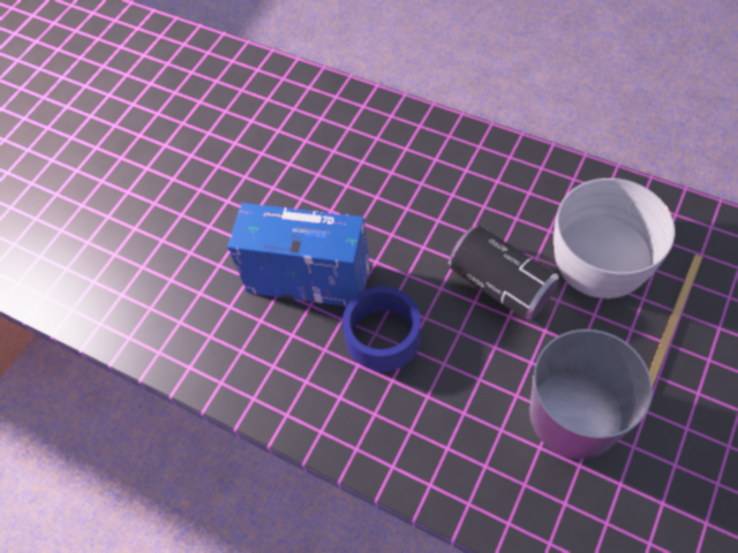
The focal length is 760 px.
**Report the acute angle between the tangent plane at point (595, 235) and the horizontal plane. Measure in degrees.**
0°

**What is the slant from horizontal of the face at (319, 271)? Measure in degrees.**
90°

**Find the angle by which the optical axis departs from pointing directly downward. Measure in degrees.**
30°

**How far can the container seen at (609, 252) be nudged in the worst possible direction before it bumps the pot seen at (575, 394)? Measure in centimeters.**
9 cm

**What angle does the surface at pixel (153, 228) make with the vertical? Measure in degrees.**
90°

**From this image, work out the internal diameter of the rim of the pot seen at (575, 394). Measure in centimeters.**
12 cm

